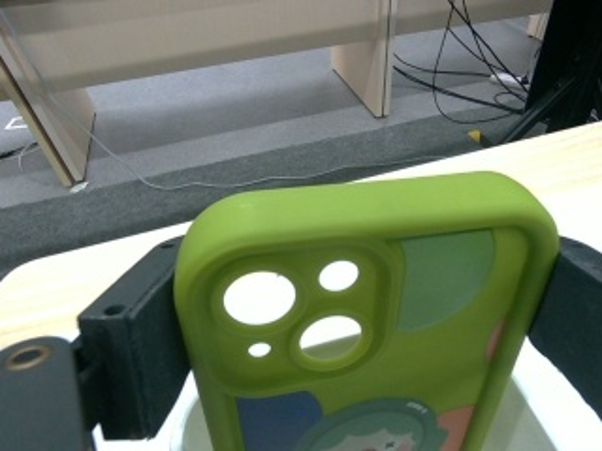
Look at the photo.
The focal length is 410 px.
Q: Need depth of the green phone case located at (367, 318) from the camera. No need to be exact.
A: About 3 in.
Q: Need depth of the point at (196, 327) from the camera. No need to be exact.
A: About 3 in.
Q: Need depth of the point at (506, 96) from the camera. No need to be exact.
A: About 69 in.
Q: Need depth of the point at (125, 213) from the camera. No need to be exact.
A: About 56 in.
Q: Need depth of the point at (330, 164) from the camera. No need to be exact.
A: About 59 in.
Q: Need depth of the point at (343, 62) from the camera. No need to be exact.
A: About 76 in.
